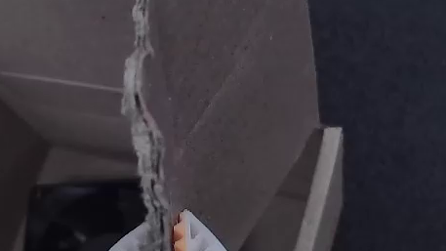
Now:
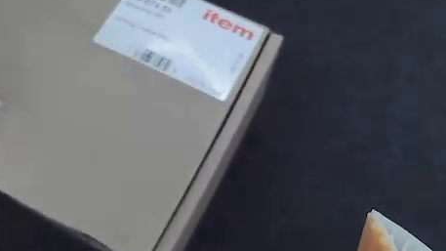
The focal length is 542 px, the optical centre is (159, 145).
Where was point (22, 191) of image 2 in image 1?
out of view
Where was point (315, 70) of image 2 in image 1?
[393, 161]
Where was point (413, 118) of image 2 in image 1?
out of view
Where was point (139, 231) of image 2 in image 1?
out of view
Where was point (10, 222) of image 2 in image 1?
out of view
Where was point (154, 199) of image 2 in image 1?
out of view
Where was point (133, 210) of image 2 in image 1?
out of view
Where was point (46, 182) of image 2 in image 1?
out of view
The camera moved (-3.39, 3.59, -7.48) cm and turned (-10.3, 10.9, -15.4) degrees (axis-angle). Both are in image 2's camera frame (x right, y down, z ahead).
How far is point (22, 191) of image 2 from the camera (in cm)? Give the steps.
Same point in image 1: out of view, so can't triangulate
Estimated depth ≈ 22.4 cm
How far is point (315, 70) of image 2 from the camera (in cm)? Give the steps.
Same point in image 1: (393, 161)
Lens distortion: too large to triangulate
Estimated depth ≈ 34.1 cm
